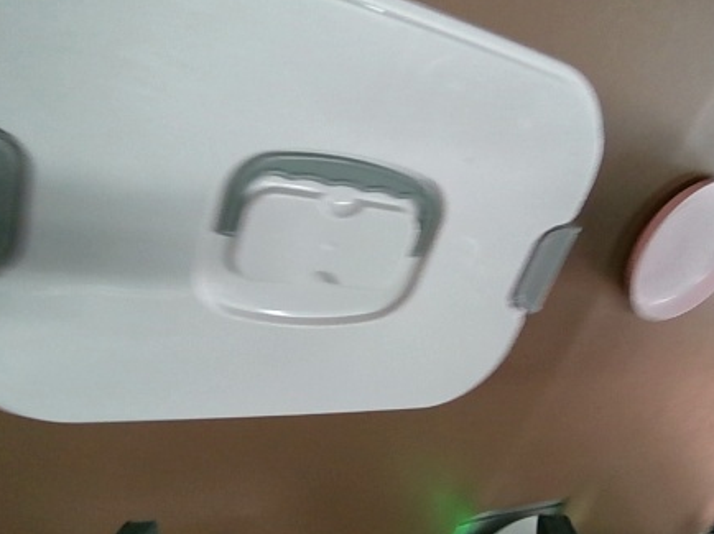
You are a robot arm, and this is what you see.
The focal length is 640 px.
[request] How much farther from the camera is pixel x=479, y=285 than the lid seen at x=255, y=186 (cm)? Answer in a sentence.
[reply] Along the optical axis, pixel x=479, y=285 is offset behind the lid seen at x=255, y=186 by 8.8 cm.
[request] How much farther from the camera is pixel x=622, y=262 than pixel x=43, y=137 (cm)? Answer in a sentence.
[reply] Along the optical axis, pixel x=622, y=262 is offset behind pixel x=43, y=137 by 43.5 cm.
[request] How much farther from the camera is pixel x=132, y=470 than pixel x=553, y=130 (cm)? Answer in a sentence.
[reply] Along the optical axis, pixel x=132, y=470 is offset behind pixel x=553, y=130 by 20.9 cm.
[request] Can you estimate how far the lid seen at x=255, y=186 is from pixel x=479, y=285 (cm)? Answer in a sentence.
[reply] The distance of pixel x=479, y=285 from the lid seen at x=255, y=186 is about 15.9 cm.
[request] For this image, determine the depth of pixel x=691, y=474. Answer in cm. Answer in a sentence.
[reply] From where the picture was taken, pixel x=691, y=474 is about 110.7 cm away.
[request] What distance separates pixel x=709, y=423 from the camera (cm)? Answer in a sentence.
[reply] Pixel x=709, y=423 sits 102.4 cm from the camera.
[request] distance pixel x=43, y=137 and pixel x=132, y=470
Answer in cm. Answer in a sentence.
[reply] Taking depth into account, pixel x=43, y=137 and pixel x=132, y=470 are 38.9 cm apart.
